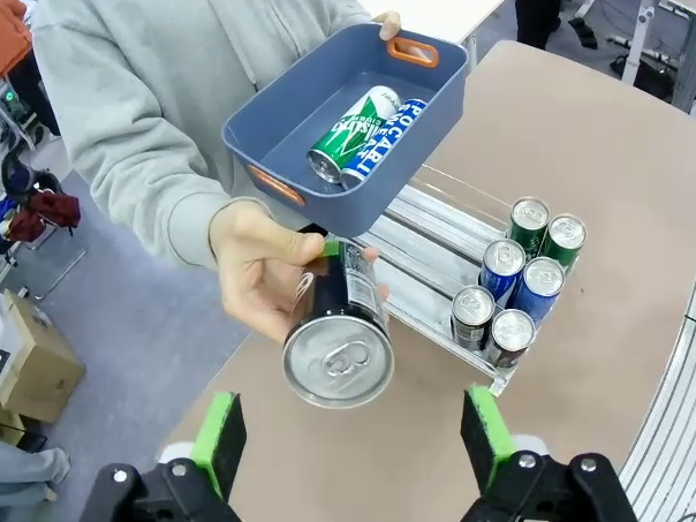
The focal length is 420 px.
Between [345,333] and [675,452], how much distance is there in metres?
0.738

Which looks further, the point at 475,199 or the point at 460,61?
the point at 475,199

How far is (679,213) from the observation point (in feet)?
1.938

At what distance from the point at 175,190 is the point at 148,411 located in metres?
1.588

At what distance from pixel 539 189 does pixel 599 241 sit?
0.464 feet

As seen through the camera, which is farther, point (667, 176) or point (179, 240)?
point (667, 176)

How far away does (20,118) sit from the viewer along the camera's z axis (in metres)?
3.223

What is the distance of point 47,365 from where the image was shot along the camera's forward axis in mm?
1509

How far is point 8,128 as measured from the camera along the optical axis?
3.249 m

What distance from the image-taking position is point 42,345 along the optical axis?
1486mm

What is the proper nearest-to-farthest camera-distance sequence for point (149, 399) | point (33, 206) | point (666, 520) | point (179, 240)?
point (179, 240)
point (666, 520)
point (149, 399)
point (33, 206)

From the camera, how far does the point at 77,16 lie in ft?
1.092

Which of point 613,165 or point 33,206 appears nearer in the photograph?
point 613,165

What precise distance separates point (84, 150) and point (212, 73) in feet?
0.613

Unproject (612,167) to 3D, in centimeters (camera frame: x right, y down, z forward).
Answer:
(50.1, -18.0, 66.4)

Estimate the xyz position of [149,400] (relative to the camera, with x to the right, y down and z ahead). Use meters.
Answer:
(-0.876, 0.608, 1.611)

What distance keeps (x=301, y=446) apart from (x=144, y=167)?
43.0 centimetres

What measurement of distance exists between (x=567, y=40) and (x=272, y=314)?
2.841 metres

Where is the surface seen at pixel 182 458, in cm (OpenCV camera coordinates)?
(-4.5, 5.3, 9.7)

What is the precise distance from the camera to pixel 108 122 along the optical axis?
0.384m

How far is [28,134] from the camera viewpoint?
3113mm

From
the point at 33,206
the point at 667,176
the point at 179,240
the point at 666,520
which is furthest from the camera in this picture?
the point at 33,206

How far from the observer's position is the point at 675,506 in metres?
0.468
